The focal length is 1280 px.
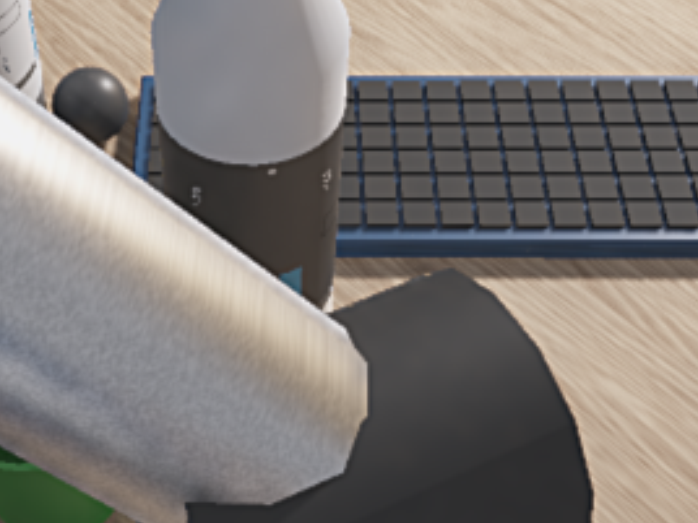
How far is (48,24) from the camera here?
30.62 inches

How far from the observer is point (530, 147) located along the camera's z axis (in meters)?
0.700

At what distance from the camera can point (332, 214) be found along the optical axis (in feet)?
1.791

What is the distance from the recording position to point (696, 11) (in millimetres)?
811

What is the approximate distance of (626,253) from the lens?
667 millimetres

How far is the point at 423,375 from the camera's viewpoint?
299mm

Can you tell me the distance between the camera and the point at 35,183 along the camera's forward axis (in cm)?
23.8
